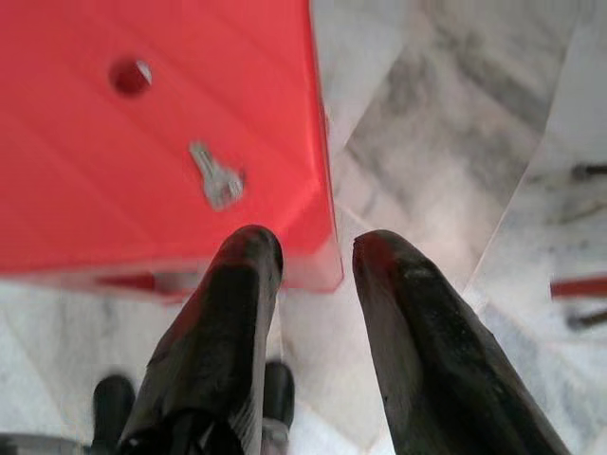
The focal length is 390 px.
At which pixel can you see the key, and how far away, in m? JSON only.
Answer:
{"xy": [215, 177], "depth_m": 0.260}

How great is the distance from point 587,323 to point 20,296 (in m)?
0.98

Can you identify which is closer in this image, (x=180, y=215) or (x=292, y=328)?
(x=180, y=215)

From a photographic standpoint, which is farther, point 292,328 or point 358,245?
point 292,328

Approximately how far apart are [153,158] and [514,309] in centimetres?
65.7

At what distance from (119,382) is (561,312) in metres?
0.78

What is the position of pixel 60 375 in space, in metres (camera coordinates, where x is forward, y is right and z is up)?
(0.665, -0.425, -0.277)

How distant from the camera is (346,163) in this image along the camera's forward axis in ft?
2.35

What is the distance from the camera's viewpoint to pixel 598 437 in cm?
63.7

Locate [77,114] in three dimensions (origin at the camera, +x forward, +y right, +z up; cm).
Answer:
(27.2, -16.1, 7.4)

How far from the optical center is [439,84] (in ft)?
2.41

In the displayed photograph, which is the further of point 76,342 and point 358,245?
point 76,342

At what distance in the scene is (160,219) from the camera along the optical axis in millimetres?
257

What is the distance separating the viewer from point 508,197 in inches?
27.50

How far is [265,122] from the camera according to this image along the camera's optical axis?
26.7 centimetres

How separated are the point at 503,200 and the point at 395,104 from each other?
0.27 m

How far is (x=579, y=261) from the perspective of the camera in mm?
678

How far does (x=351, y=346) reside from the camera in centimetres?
65.9
